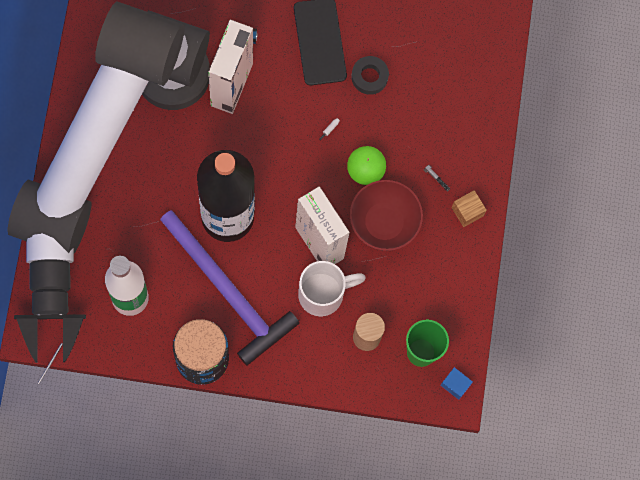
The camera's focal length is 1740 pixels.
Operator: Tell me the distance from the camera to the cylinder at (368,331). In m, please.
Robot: 2.76
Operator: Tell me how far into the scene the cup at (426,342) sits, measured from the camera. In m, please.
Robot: 2.85
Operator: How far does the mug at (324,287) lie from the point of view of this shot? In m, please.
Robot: 2.86
